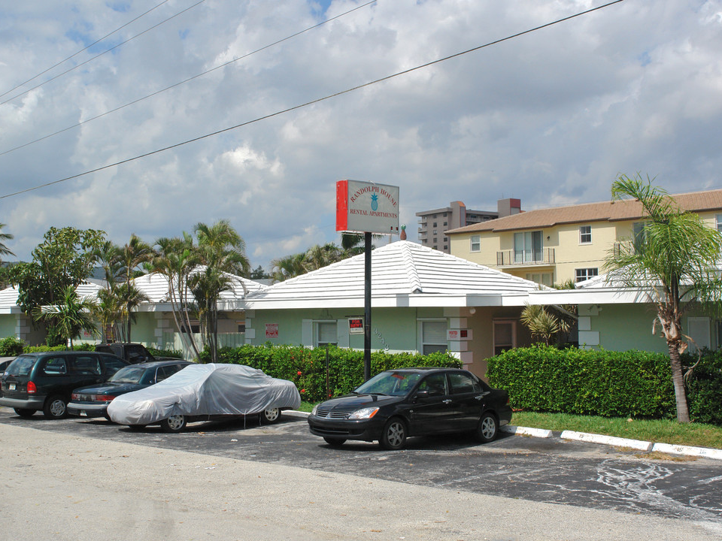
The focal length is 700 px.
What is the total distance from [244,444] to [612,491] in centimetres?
693

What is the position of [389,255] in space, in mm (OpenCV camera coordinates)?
(883, -483, 22140)

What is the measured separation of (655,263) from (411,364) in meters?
6.54

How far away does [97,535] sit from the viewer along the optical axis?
22.3ft

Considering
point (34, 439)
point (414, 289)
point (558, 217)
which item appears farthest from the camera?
point (558, 217)

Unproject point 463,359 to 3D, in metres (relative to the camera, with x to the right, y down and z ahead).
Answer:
(2.63, 2.29, 18.12)

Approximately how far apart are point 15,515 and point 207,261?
51.1 feet

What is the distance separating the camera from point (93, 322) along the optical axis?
1181 inches

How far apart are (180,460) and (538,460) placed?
231 inches

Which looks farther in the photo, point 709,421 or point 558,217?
point 558,217

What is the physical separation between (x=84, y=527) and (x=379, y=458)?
5605 mm

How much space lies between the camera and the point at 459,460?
456 inches

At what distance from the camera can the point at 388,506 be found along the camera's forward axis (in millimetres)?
8308

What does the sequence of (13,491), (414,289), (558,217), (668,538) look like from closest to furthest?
(668,538), (13,491), (414,289), (558,217)

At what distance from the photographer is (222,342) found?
25.8m

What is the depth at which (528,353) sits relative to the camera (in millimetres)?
16214

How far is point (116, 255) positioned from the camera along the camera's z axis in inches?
1149

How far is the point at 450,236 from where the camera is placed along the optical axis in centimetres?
5730

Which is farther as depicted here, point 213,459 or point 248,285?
point 248,285

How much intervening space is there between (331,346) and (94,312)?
11.2 meters

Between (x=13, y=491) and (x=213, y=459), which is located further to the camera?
(x=213, y=459)

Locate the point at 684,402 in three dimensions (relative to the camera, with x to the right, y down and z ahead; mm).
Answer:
(6229, 2548, 13728)

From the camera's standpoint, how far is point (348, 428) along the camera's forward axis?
1231 centimetres
